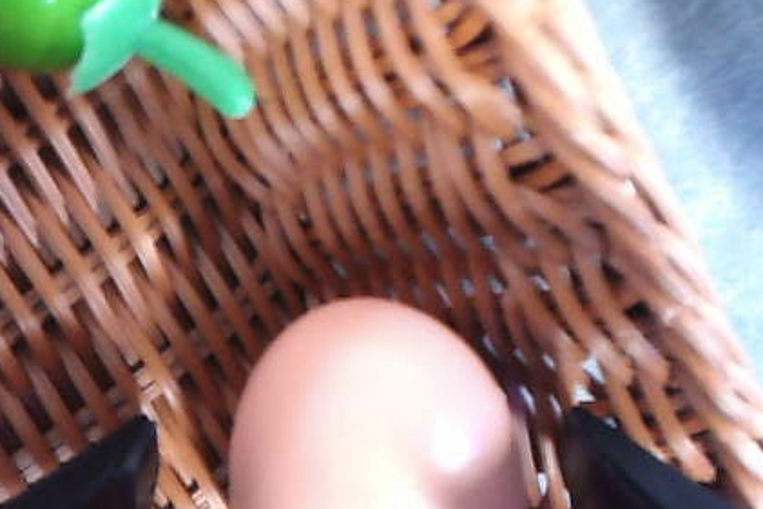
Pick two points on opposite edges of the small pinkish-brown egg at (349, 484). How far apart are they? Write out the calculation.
Real size ≈ 4.4 cm
Opposite edges: (231, 484), (528, 484)
Apparent size = 528 - 231 = 297 px
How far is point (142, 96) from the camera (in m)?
0.13
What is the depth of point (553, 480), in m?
0.14
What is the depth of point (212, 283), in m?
0.14
